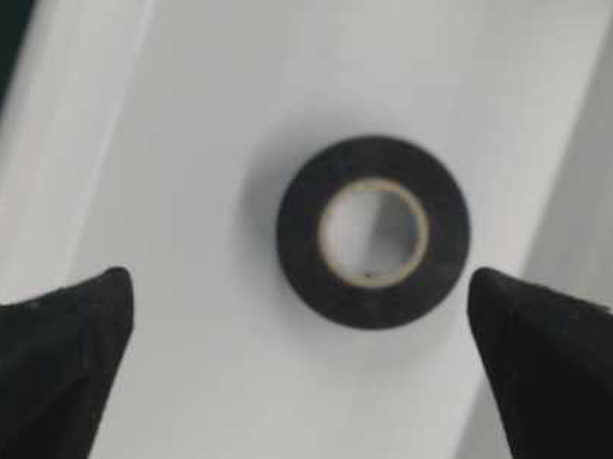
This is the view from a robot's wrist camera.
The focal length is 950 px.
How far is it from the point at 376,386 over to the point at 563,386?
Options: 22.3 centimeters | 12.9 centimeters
22.3 centimeters
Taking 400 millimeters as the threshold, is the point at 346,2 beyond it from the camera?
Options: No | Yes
No
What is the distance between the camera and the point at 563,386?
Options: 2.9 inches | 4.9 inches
4.9 inches
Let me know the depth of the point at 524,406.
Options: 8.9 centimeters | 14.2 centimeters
14.2 centimeters
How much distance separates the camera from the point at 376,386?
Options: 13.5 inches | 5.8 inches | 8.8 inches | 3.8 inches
13.5 inches
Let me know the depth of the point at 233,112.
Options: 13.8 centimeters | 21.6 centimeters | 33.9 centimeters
33.9 centimeters
